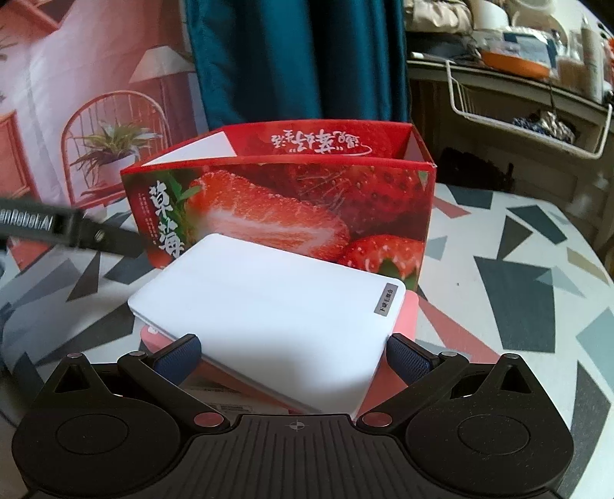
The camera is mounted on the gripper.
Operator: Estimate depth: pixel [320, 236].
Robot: The depth is 9 inches.
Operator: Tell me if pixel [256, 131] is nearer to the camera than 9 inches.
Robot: No.
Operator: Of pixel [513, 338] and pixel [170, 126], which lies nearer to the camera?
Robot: Pixel [513, 338] is closest.
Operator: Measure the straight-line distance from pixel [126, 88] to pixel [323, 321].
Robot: Close to 41 inches.
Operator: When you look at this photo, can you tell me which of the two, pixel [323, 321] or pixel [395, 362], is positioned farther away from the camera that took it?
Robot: Pixel [323, 321] is the more distant one.
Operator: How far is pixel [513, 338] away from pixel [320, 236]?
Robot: approx 8 inches
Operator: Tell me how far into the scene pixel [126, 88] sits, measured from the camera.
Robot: It's 28 inches away.
